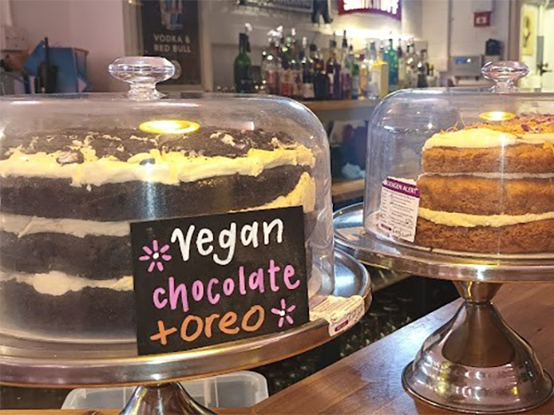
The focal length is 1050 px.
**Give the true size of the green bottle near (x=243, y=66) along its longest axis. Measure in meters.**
0.25 metres

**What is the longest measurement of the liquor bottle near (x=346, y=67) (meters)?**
0.31 metres

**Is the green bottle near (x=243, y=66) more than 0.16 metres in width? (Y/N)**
N

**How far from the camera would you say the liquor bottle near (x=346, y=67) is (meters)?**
4.85 metres

